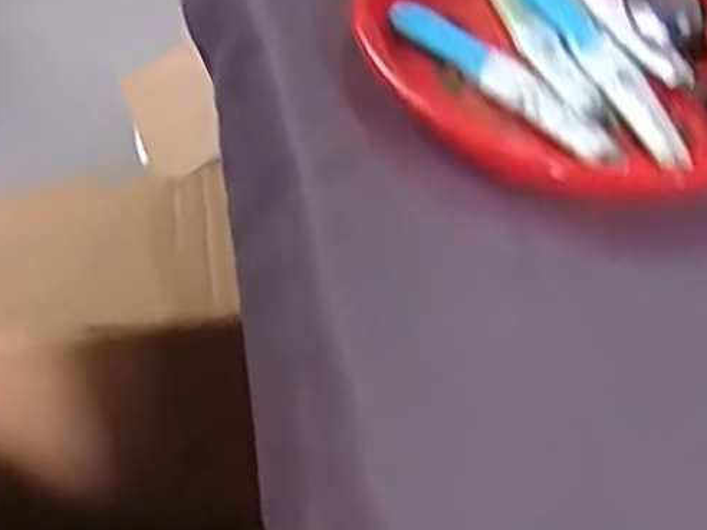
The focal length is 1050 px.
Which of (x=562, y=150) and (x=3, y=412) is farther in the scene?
(x=3, y=412)

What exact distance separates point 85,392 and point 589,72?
432mm

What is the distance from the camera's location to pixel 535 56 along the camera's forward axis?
56.5 centimetres

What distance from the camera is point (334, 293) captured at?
0.454 metres

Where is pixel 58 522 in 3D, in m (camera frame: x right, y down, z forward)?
(-0.235, 0.204, 0.828)

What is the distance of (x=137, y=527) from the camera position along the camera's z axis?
33.24 inches

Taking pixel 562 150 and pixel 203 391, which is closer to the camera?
pixel 562 150

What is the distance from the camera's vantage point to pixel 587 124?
0.529 meters

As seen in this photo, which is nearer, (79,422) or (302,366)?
(302,366)

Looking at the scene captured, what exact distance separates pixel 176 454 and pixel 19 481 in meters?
0.120

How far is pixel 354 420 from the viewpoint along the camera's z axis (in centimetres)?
41.9

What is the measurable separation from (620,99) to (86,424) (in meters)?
0.465

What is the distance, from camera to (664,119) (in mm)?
534

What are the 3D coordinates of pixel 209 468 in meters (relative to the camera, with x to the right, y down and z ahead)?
(-0.115, 0.163, 0.834)

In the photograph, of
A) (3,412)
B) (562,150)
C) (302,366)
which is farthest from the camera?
(3,412)

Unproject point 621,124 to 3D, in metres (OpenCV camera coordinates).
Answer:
(0.134, -0.070, 0.530)

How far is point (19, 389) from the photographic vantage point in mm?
749

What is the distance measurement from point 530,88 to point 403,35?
0.254 ft

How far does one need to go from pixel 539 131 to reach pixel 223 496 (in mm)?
451

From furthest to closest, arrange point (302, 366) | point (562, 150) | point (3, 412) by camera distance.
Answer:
point (3, 412) → point (562, 150) → point (302, 366)

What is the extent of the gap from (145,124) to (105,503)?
0.373 metres

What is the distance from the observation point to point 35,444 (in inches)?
31.00

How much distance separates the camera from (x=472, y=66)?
21.80 inches
